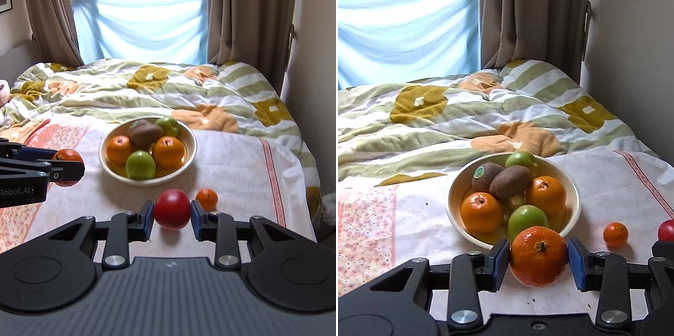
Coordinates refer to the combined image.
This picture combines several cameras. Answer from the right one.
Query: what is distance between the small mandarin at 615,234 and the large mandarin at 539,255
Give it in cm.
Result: 23.3cm
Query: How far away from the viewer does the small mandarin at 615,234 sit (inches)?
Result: 13.3in
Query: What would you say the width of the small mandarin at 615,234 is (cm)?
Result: 3.7cm
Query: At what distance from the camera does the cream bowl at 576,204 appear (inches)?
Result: 14.4in
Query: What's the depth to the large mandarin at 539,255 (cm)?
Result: 13.3cm
